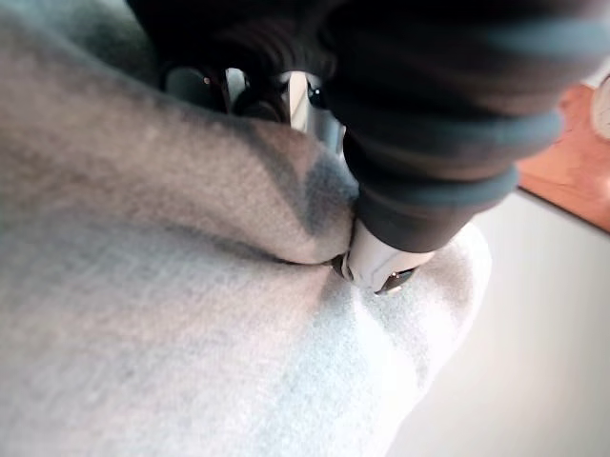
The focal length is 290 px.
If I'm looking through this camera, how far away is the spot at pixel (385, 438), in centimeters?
About 10.6 cm.
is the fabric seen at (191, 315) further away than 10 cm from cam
No.
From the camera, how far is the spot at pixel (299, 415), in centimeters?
About 9.2 cm.
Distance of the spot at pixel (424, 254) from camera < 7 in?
Yes.
